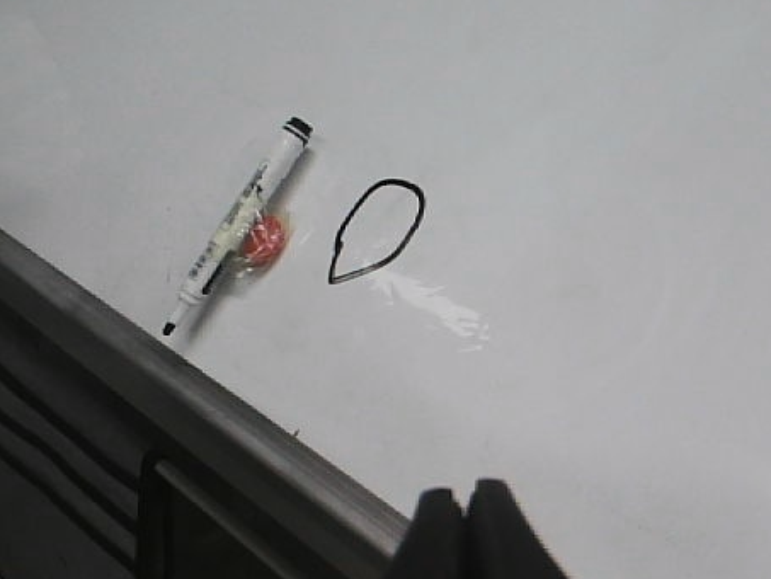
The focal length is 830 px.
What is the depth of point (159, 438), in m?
0.567
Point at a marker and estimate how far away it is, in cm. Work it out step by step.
Position in the image: (201, 278)
Edge pixels: (164, 335), (303, 122)
Apparent size = √((303 - 164)² + (335 - 122)²) = 254 px
True size ≈ 14.2 cm
Distance = focal length × true size / apparent size = 830 × 14.2 / 254 = 46.4 cm
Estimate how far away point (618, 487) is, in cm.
34.6
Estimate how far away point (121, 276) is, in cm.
51.2
